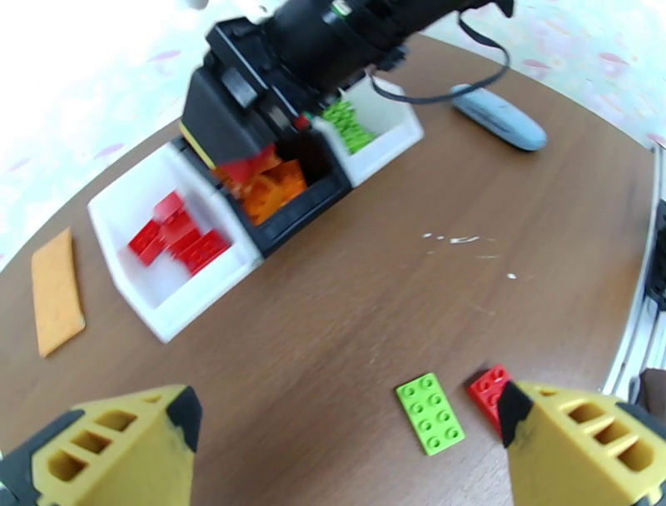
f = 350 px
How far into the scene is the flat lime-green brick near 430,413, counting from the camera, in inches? Depth: 9.5 in.
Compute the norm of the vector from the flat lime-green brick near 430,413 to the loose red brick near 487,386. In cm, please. Close to 4.9 cm.
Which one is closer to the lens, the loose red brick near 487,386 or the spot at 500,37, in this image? The loose red brick near 487,386 is nearer the lens.
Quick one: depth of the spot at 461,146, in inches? That's 17.0 in.
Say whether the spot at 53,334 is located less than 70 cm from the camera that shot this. yep
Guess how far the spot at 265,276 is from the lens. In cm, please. Close to 33.7 cm.
